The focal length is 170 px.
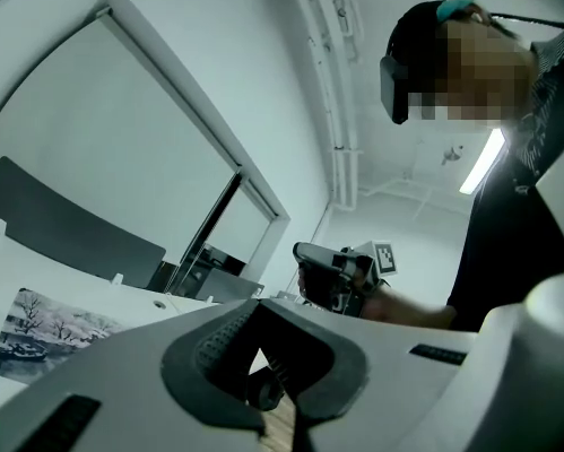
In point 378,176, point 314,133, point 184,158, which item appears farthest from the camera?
point 378,176

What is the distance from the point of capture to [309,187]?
83.03 inches

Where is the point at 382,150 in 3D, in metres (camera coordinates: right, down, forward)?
(1.638, -1.172, 2.461)

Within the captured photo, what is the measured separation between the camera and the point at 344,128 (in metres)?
1.805

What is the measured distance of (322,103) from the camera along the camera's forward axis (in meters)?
1.705

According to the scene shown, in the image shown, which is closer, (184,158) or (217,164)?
(184,158)

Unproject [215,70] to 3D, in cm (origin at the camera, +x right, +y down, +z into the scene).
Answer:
(-32.4, -82.2, 65.7)

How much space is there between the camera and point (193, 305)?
89.2 centimetres

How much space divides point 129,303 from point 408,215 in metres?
3.727

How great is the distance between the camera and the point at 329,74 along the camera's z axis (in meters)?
1.165

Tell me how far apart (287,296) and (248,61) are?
2.298 m

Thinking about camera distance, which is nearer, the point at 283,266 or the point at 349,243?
the point at 283,266

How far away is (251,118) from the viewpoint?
38.91 inches

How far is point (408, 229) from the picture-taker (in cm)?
270.1

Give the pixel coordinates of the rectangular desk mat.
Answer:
(48,335)

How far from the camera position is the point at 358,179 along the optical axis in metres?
3.210

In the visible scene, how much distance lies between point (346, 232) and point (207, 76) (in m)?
2.918

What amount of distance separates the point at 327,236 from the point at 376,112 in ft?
6.816
